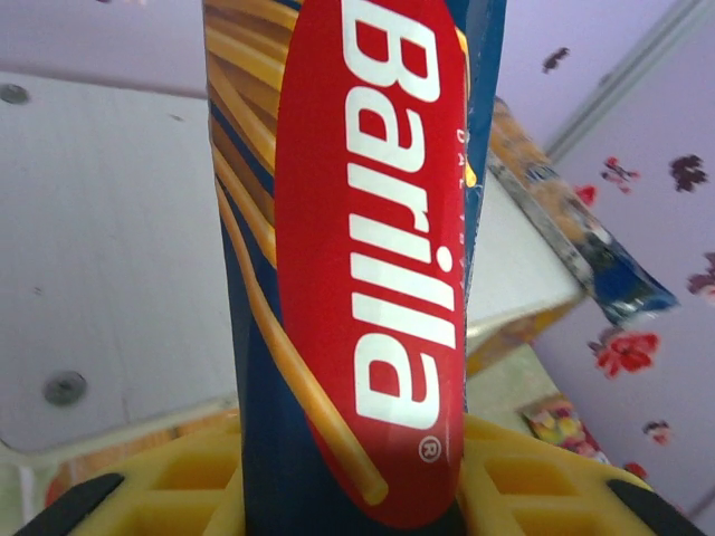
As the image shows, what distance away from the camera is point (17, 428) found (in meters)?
0.137

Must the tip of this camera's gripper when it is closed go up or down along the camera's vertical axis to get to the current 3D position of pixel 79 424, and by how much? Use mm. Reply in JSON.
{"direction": "down", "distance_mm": 23}

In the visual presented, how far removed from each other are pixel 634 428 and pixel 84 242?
2.880ft

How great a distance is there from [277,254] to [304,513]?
0.036 meters

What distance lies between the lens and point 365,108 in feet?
0.209

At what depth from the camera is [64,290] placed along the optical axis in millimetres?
170

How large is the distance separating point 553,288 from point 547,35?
42.7 cm

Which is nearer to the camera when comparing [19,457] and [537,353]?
[19,457]

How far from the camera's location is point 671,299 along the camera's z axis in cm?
35.5

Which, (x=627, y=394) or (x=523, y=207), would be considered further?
(x=627, y=394)

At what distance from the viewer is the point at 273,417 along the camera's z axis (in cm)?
6.1

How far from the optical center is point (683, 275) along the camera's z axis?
0.689m

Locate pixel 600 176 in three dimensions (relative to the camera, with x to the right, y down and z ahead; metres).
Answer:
(0.434, -0.162, 0.778)

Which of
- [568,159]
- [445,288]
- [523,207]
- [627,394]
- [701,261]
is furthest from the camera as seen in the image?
[568,159]

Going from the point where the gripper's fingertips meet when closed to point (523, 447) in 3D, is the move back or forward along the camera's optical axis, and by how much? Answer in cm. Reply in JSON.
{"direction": "back", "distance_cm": 2.2}

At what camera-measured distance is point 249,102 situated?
0.064 meters

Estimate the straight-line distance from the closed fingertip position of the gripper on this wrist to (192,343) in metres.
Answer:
0.111

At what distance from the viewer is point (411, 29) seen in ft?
0.218

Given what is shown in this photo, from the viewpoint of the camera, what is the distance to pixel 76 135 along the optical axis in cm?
22.0

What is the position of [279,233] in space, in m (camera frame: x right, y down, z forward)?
(-0.011, -0.005, 0.061)

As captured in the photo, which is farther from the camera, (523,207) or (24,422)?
(523,207)

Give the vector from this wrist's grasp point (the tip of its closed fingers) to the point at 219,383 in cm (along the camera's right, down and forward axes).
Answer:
(-5.7, 1.7, 8.1)

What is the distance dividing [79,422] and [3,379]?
28 millimetres

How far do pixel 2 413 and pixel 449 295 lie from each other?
151 millimetres

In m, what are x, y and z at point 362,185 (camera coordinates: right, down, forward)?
(0.001, -0.012, 0.063)

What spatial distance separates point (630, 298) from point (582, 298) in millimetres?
38

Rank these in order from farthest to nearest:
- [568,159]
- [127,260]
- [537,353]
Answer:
[537,353] > [568,159] > [127,260]
